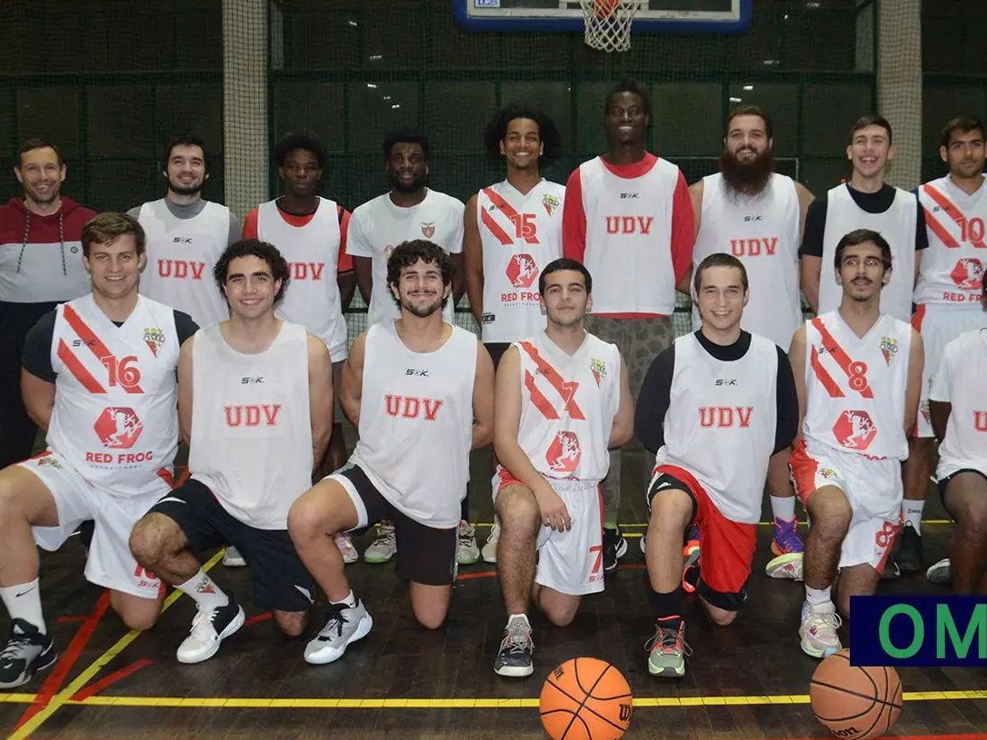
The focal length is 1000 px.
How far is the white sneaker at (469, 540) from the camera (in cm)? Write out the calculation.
Opposite edges: (464, 519), (464, 565)
True size parallel to the image plane: about 23.6 cm
Size in the image = 565 - 519 = 46 px
Depth = focal length * true size / size in the image = 1000 * 23.6 / 46 = 513.0 cm
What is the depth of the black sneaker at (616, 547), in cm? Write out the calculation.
Opposite edges: (612, 527), (613, 572)
True size parallel to the image plane: about 21.9 cm
Size in the image = sqrt((613 - 612)^2 + (572 - 527)^2) = 45 px
Depth = focal length * true size / size in the image = 1000 * 21.9 / 45 = 486.7 cm
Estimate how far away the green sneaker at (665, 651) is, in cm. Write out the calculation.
Opposite edges: (669, 619), (669, 678)
True size parallel to the image plane: about 21.6 cm
Size in the image = 678 - 619 = 59 px
Depth = focal length * true size / size in the image = 1000 * 21.6 / 59 = 366.1 cm
